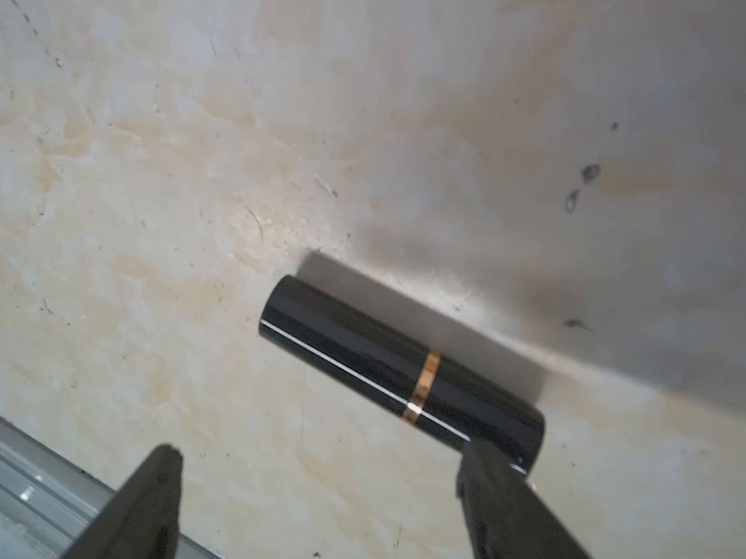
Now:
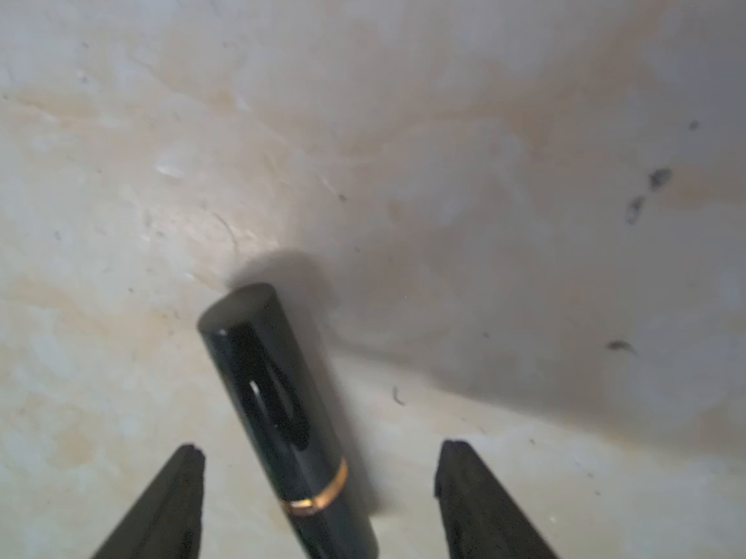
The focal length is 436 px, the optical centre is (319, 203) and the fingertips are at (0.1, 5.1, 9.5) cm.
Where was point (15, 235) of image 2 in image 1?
[117, 223]
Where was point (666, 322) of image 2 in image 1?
[615, 302]
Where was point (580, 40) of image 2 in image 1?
[507, 60]
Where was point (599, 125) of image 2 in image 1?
[532, 128]
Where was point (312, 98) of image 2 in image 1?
[307, 116]
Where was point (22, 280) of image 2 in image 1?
[122, 256]
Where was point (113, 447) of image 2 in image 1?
[184, 390]
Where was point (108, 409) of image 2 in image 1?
[180, 358]
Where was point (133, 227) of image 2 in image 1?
[192, 217]
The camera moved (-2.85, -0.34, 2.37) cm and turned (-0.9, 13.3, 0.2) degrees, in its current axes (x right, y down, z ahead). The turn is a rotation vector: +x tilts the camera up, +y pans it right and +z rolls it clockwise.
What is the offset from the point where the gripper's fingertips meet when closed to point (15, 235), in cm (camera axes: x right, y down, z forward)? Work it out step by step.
Match in image 1: (117, 223)
Lens distortion: small
Without the rotation = (117, 223) rotated by (0.9, -13.3, -0.2) degrees = (-23, 220)
Shift in x = -23 - 15 = -38 px
Pixels from centre = -23 - 319 = -342 px
Depth = (focal length * move right - pixels from centre * move ahead) / shift = (436 * (-2.85) - (-342) * 2.37) / (-38) = (-1242.6 - (-810.54)) / (-38) = -432.06 / (-38) = 11.4 cm
Right of the camera = (x - centre x) * depth / focal length = (15 - 319) * 11.4 / 436 = -7.9 cm
Down from the camera = (y - centre y) * depth / focal length = (235 - 203) * 11.4 / 436 = 0.8 cm
Offset = (right, down, depth) - fingertips = (-7.9, 0.8, 11.4) - (0.1, 5.1, 9.5) = (-8.0, -4.3, 1.9) cm
Between the fingers? no
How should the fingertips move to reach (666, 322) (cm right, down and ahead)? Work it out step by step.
Match in image 1: (615, 302)
Lens distortion: small
Without the rotation = (615, 302) rotated by (0.9, -13.3, -0.2) degrees = (485, 283)
Shift in x = 485 - 666 = -181 px
Pixels from centre = 485 - 319 = 166 px
Depth = (focal length * move right - pixels from centre * move ahead) / shift = (436 * (-2.85) - 166 * 2.37) / (-181) = (-1242.6 - 393.42) / (-181) = -1636.02 / (-181) = 9.0 cm
Right of the camera ≈ 7.2 cm
Down from the camera ≈ 2.3 cm
Offset = (right, down, depth) - fingertips = (7.2, 2.3, 9.0) - (0.1, 5.1, 9.5) = (7.1, -2.8, -0.5) cm
Between the fingers? no
